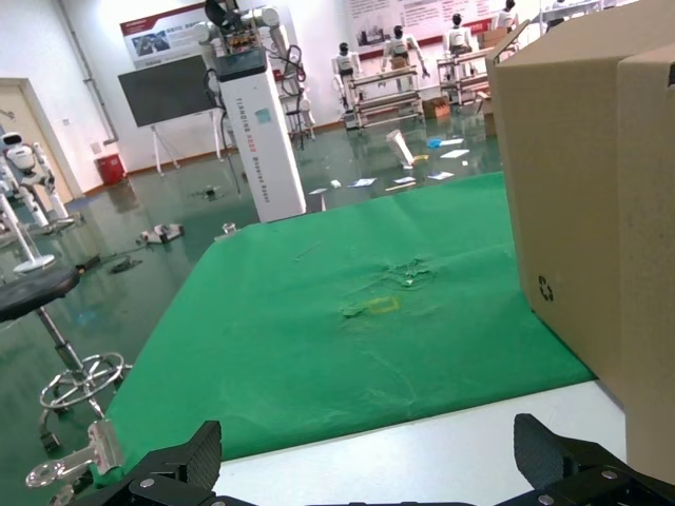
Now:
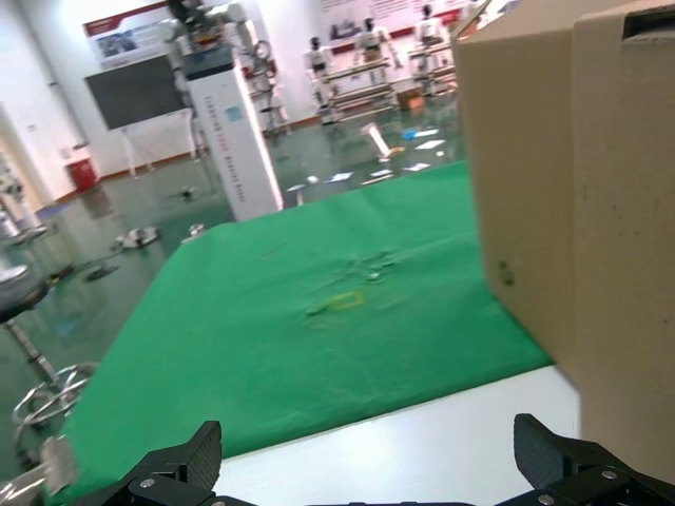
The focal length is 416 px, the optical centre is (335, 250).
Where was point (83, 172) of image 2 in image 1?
[112, 167]
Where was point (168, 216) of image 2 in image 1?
[191, 213]
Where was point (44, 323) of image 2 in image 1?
[68, 311]
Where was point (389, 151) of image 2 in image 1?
[413, 158]
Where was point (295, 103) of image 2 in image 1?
[321, 107]
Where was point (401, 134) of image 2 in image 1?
[426, 142]
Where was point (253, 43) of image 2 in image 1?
[286, 48]
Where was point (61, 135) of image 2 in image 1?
[93, 130]
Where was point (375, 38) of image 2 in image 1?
[404, 45]
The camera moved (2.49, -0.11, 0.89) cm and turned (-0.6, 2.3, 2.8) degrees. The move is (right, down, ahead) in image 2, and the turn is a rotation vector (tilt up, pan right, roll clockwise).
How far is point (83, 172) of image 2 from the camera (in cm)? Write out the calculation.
Same point in image 1: (112, 167)
Lens distortion: small
Corrected for the turn = (112, 167) rotated by (0.6, -2.3, -2.8) degrees = (86, 172)
Shift in x = 86 - 83 = 3 px, too small to triangulate
Estimated depth ≈ 482.6 cm
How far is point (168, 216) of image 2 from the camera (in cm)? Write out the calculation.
Same point in image 1: (191, 213)
Lens distortion: small
Corrected for the turn = (191, 213) rotated by (0.6, -2.3, -2.8) degrees = (170, 216)
Shift in x = 170 - 168 = 2 px, too small to triangulate
Estimated depth ≈ 340.2 cm
